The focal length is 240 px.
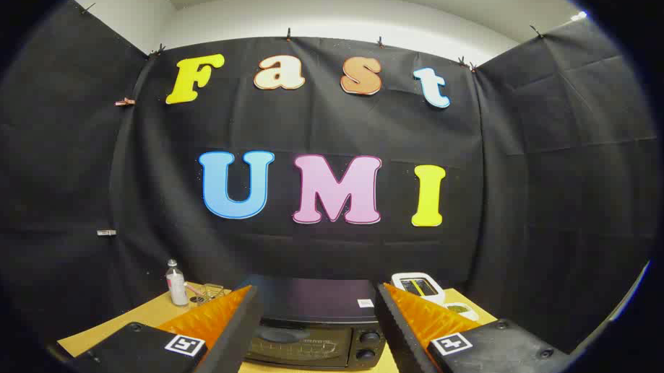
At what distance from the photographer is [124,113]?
0.806 meters

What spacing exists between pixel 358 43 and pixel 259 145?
0.842 metres

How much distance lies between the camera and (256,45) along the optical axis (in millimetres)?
988

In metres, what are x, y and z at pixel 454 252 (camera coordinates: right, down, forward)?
(0.609, 0.366, 1.019)

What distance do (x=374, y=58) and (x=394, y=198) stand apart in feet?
2.739

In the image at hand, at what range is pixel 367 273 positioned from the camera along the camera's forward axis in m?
0.946

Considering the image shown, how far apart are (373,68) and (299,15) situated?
2.126ft

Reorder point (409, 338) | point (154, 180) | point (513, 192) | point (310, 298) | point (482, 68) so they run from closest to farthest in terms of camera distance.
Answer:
point (409, 338) < point (310, 298) < point (154, 180) < point (513, 192) < point (482, 68)

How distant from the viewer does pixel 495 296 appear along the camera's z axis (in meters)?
0.860

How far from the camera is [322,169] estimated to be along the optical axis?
3.199ft

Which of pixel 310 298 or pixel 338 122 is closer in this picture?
pixel 310 298

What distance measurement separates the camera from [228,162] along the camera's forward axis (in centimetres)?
92.0

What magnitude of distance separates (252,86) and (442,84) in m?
1.006

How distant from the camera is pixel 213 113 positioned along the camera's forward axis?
92.6 centimetres

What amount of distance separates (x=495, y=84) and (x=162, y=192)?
1879 millimetres

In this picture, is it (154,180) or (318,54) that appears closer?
(154,180)

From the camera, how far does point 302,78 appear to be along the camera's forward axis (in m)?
0.998

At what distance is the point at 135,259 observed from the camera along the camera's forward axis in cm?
74.0

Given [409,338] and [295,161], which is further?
[295,161]

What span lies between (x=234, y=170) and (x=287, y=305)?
0.698 metres

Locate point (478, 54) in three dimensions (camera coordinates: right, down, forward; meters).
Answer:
(1.086, -1.101, 1.195)

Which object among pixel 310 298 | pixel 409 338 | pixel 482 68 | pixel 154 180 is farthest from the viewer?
pixel 482 68

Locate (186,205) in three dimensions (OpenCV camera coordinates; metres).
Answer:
(-0.611, 0.088, 0.858)
